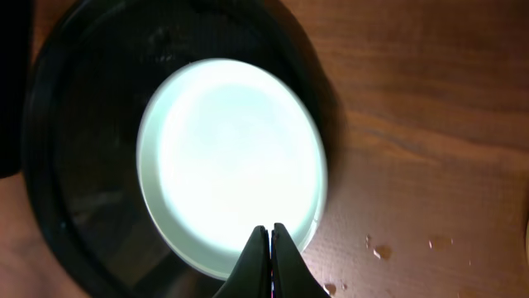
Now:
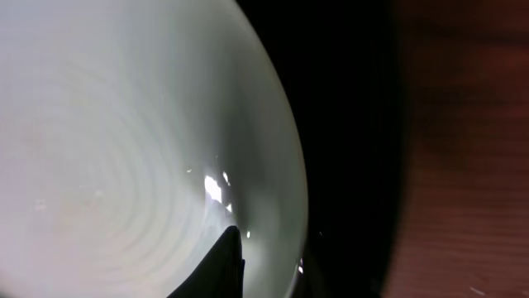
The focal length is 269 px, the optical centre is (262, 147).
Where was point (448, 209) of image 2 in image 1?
[352, 196]
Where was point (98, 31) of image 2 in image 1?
[229, 104]
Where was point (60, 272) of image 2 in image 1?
[180, 200]
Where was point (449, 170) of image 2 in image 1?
[353, 178]
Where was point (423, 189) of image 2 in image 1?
[342, 185]
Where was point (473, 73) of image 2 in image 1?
[361, 140]
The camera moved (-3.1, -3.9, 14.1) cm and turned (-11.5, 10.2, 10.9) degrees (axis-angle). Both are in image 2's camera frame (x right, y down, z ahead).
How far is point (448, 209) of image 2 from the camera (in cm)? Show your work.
Match in image 1: (352, 196)
Lens distortion: small
Without the rotation = (352, 196) rotated by (11.5, -10.2, -10.9) degrees = (303, 128)
Shift in x = 303 - 448 = -145 px
Pixels from centre = 303 - 262 = 41 px
Depth = (focal length * move right - pixels from centre * move ahead) / shift = (269 * (-3.1) - 41 * 14.1) / (-145) = (-833.9 - 578.1) / (-145) = -1412 / (-145) = 9.7 cm
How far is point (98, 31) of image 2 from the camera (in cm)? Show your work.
Match in image 1: (229, 104)
Lens distortion: small
Without the rotation = (229, 104) rotated by (11.5, -10.2, -10.9) degrees = (162, 56)
Shift in x = 162 - 98 = 64 px
Pixels from centre = 162 - 262 = -100 px
Depth = (focal length * move right - pixels from centre * move ahead) / shift = (269 * (-3.1) - (-100) * 14.1) / 64 = (-833.9 - (-1410)) / 64 = 576.1 / 64 = 9.0 cm
